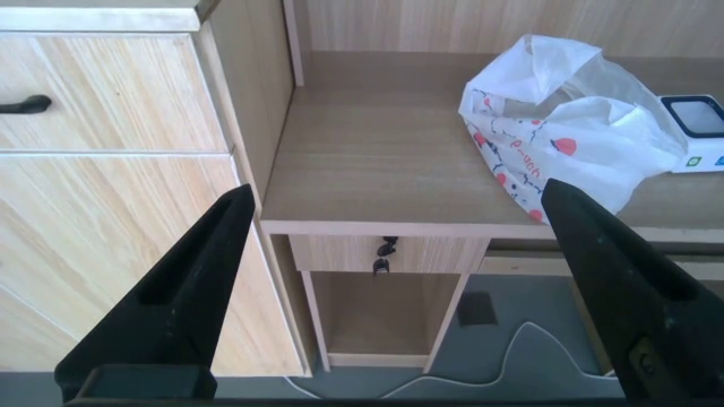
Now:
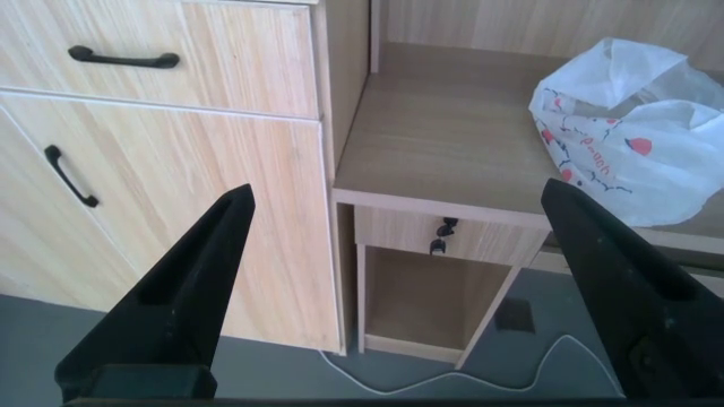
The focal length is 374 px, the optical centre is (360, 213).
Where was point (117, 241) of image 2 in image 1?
[31, 298]
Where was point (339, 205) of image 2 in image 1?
[273, 236]
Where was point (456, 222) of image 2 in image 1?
[396, 240]
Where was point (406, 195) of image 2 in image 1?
[340, 218]
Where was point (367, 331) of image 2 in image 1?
[329, 351]
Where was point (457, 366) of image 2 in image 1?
[425, 370]
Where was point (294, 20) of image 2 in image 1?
[177, 50]
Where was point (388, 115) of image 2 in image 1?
[317, 132]
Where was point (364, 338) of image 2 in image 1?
[328, 357]
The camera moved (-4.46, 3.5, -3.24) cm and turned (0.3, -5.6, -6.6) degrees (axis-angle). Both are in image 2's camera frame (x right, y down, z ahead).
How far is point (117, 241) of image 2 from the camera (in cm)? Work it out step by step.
In image 1: (31, 298)
Lens distortion: small
Corrected for the turn = (31, 298) rotated by (-0.3, 5.6, 6.6) degrees = (84, 260)
Parallax in x = 84 − 117 = -33 px
Pixels from centre = 84 − 360 = -276 px
Depth = (focal length × move right − pixels from centre × move ahead) ÷ parallax = (374 × (-4.46) − (-276) × (-3.24)) ÷ (-33) = (-1668.04 − 894.24) ÷ (-33) = -2562.28 ÷ (-33) = 77.6 cm
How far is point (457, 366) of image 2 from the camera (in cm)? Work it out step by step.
In image 1: (425, 370)
Lens distortion: small
Corrected for the turn = (425, 370) rotated by (-0.3, 5.6, 6.6) degrees = (444, 384)
Parallax in y = 384 − 366 = 18 px
Pixels from centre = 384 − 213 = 171 px
Depth = (focal length × move down − pixels from centre × move ahead) ÷ parallax = (374 × 3.5 − 171 × (-3.24)) ÷ 18 = (1309 − (-554.04)) ÷ 18 = 1863.04 ÷ 18 = 103.5 cm
